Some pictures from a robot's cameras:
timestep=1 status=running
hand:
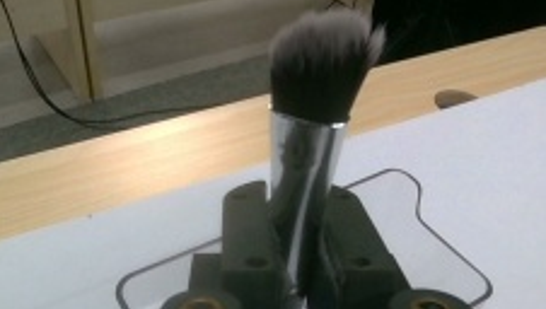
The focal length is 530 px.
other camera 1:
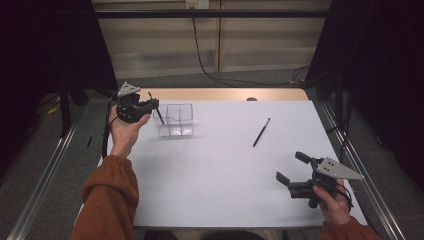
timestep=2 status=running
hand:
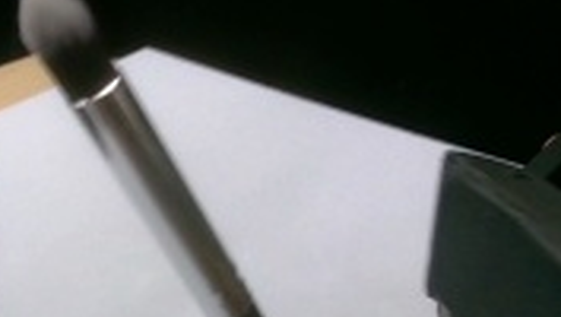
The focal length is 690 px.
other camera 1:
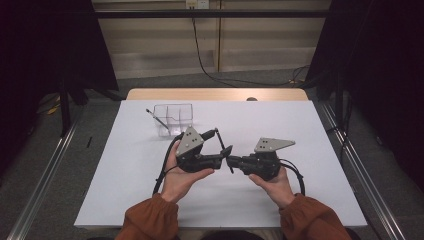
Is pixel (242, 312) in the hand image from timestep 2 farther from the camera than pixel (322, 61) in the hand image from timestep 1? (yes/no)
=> yes
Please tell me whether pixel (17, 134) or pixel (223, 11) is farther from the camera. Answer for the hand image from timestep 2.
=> pixel (223, 11)
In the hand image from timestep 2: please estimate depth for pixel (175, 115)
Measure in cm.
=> 50.5 centimetres
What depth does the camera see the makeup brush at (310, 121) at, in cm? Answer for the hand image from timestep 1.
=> 8.0 centimetres
